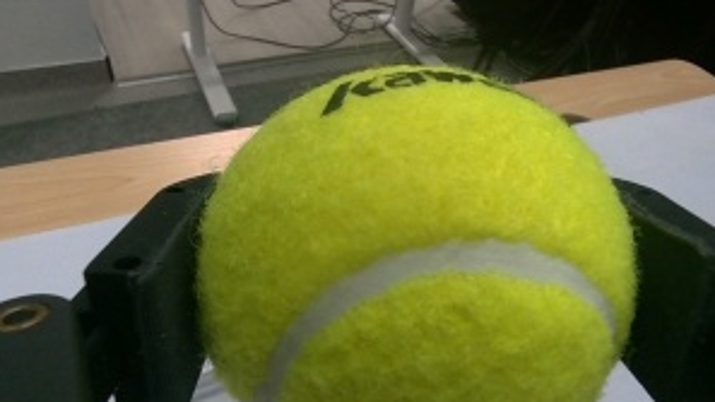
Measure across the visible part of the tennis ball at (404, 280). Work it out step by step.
True size ≈ 6.8 cm
Opposite edges: (201, 280), (634, 280)
Size in the image = 634 - 201 = 433 px
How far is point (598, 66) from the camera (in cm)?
153.7
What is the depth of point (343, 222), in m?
0.07
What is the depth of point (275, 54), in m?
1.81
